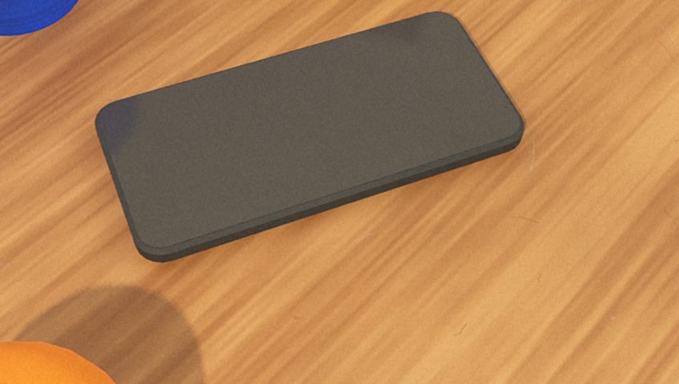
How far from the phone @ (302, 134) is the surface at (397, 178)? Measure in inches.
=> Around 1.6 in
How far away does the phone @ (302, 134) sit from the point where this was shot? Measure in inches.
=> Around 14.8 in
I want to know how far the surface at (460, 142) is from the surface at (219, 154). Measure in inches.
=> Around 3.5 in
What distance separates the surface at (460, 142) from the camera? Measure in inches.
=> Around 14.8 in
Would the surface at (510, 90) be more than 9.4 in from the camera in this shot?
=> Yes
